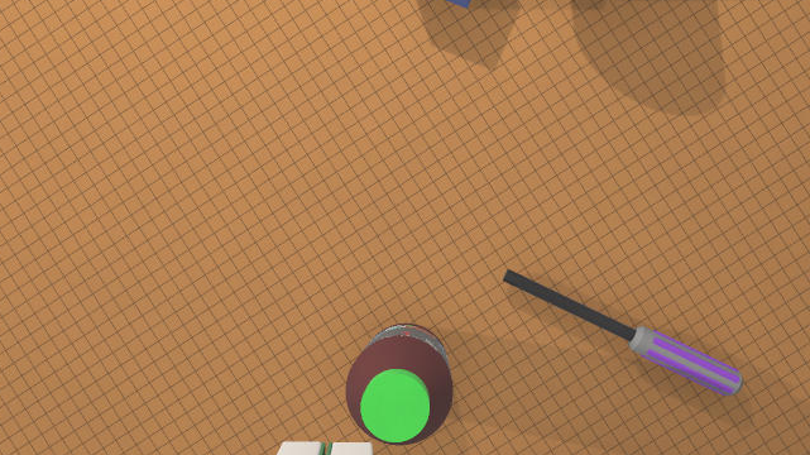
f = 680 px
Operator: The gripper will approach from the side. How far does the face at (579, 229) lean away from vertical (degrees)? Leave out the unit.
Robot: 90
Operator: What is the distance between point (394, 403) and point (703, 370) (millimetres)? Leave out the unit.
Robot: 206
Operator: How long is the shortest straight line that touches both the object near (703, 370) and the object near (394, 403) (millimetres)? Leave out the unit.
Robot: 53
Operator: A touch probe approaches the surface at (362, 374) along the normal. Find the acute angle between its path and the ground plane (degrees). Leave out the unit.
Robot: 28
